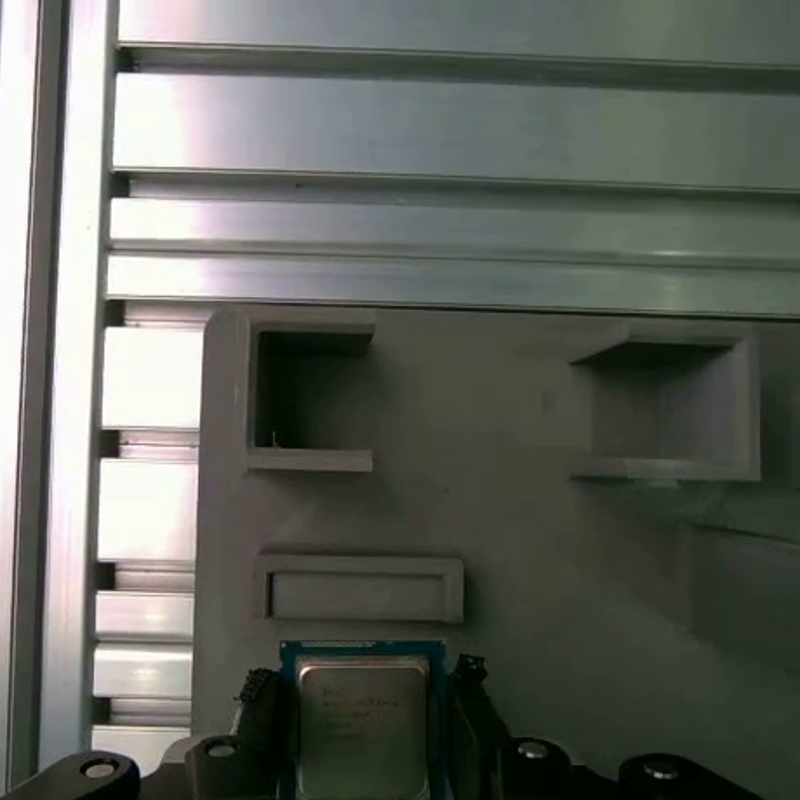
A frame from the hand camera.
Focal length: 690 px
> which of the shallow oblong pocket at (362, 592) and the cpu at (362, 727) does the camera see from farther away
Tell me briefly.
It's the shallow oblong pocket.
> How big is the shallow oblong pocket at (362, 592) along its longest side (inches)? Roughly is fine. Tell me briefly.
Maybe 2 in.
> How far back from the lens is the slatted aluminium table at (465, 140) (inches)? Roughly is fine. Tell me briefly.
I'd say 8 in.
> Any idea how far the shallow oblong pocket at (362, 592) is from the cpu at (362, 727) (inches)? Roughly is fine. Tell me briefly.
roughly 2 in
